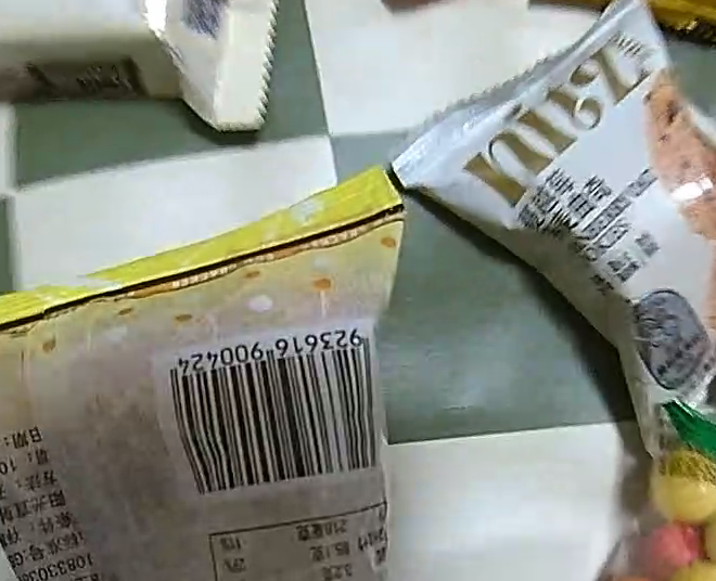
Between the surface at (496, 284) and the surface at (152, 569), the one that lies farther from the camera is the surface at (496, 284).
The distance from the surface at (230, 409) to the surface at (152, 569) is one inch.
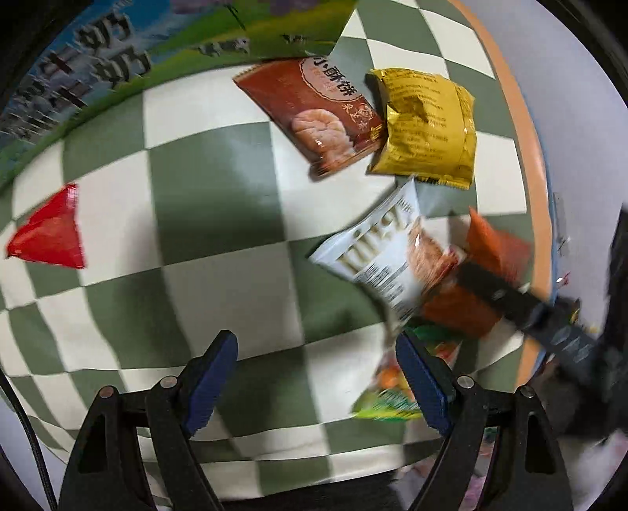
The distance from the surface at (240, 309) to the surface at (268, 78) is six inches.
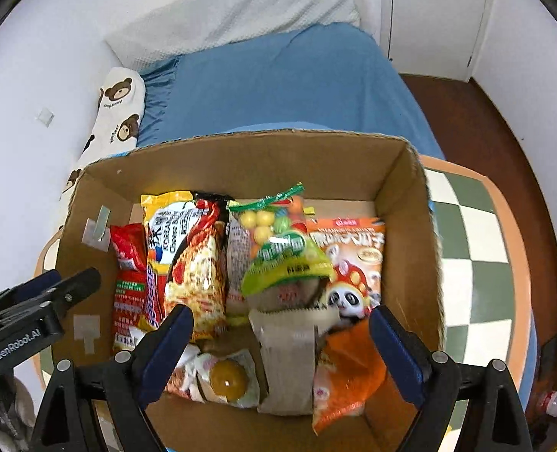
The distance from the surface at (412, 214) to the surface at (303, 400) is seven inches.
